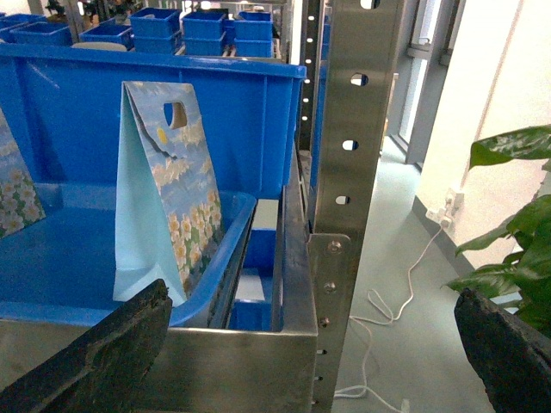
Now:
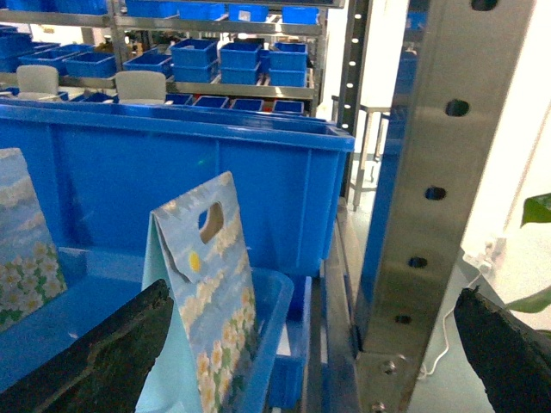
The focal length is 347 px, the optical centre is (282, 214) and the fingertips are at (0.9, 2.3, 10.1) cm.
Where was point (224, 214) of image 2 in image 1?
[187, 116]
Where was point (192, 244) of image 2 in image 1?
[159, 122]
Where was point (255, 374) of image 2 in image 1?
[219, 258]
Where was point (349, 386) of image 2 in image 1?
[303, 267]
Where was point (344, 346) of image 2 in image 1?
[299, 236]
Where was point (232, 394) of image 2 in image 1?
[201, 266]
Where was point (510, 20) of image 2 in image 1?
out of view
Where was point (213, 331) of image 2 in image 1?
[181, 204]
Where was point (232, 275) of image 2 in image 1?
[197, 172]
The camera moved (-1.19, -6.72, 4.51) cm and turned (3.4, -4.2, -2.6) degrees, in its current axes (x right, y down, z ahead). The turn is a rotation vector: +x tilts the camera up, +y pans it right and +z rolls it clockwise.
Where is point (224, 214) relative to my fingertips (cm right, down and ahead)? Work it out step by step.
Match in image 1: (187, 116)
Lens distortion: small
With the camera's turn undone = (187, 116) rotated by (-3.4, 4.2, 2.6) degrees = (219, 136)
Shift in y = 136 - 214 = -78 px
Pixels from centre = 136 - 214 = -78 px
Depth = (focal length * move down - pixels from centre * move ahead) / shift = (347 * (-6.72) - (-78) * 4.51) / (-78) = (-2331.84 - (-351.78)) / (-78) = -1980.06 / (-78) = 25.4 cm
Right of the camera = (x - centre x) * depth / focal length = (224 - 282) * 25.4 / 347 = -4.2 cm
Down from the camera = (y - centre y) * depth / focal length = (214 - 214) * 25.4 / 347 = 0.0 cm
Offset = (right, down, depth) - fingertips = (-4.2, 0.0, 25.4) - (0.9, 2.3, 10.1) = (-5.1, -2.3, 15.3) cm
Would the fingertips close on that exact spot? no
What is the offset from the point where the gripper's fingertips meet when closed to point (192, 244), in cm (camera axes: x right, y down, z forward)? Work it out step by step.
Match in image 1: (159, 122)
Lens distortion: small
With the camera's turn undone = (159, 122) rotated by (-3.4, 4.2, 2.6) degrees = (192, 141)
Shift in y = 141 - 244 = -103 px
Pixels from centre = 141 - 214 = -73 px
Depth = (focal length * move down - pixels from centre * move ahead) / shift = (347 * (-6.72) - (-73) * 4.51) / (-103) = (-2331.84 - (-329.23)) / (-103) = -2002.61 / (-103) = 19.4 cm
Right of the camera = (x - centre x) * depth / focal length = (192 - 282) * 19.4 / 347 = -5.0 cm
Down from the camera = (y - centre y) * depth / focal length = (244 - 214) * 19.4 / 347 = 1.7 cm
Offset = (right, down, depth) - fingertips = (-5.0, 1.7, 19.4) - (0.9, 2.3, 10.1) = (-5.9, -0.6, 9.3) cm
Would the fingertips close on that exact spot? no
